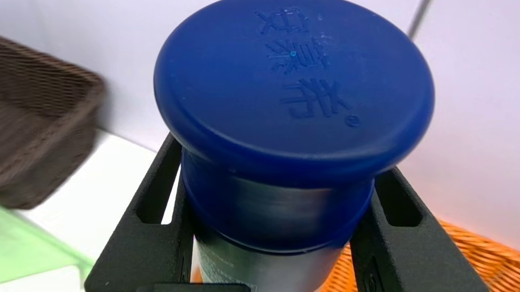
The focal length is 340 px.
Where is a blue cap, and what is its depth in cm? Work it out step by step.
Position in the image: (294, 89)
Endpoints: (155, 72), (433, 105)
Apparent size = sqrt((433 - 155)^2 + (105 - 72)^2) = 280 px
Actual size: about 5.1 cm
Distance from the camera = focal length * actual size / apparent size = 340 * 5.1 / 280 = 6.2 cm
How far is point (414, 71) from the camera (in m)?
0.065
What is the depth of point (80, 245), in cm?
38.3
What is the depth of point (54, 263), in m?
0.362
